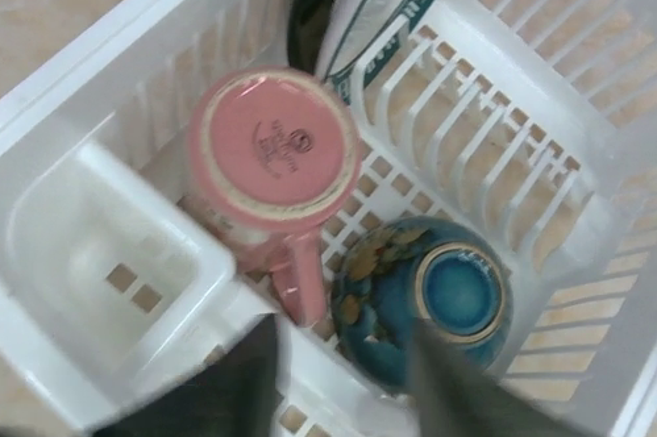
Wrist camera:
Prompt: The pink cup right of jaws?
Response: no

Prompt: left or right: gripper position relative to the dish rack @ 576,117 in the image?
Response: left

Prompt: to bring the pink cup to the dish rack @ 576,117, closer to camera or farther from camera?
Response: farther

